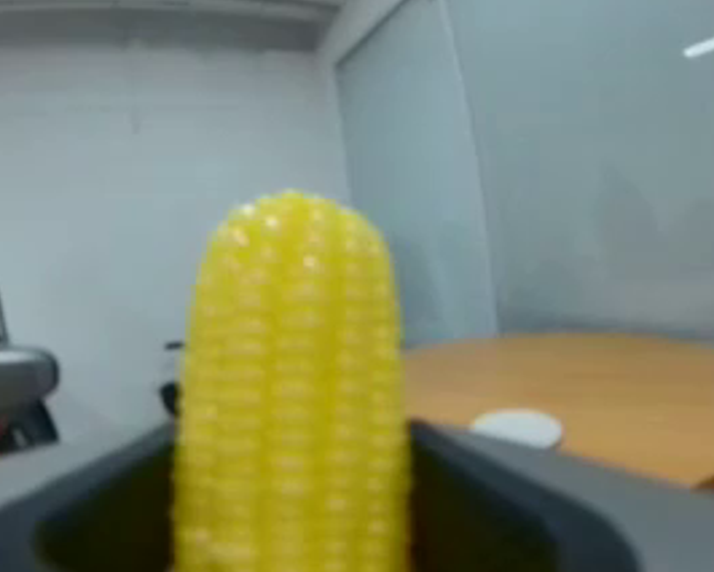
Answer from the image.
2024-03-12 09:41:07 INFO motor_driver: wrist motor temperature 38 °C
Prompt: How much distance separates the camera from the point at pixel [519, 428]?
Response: roughly 71.4 centimeters

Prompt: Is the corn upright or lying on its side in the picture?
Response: Upright

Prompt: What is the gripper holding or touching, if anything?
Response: A yellow corn cob

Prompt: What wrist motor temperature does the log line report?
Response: The log line reports a wrist motor temperature of 38 °C.

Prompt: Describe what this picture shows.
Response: A yellow ear of corn stands close to the camera between dark gripper parts, with a wooden table, a white round object and pale walls behind it.

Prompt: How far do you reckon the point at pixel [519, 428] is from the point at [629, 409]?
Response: roughly 22.8 centimeters

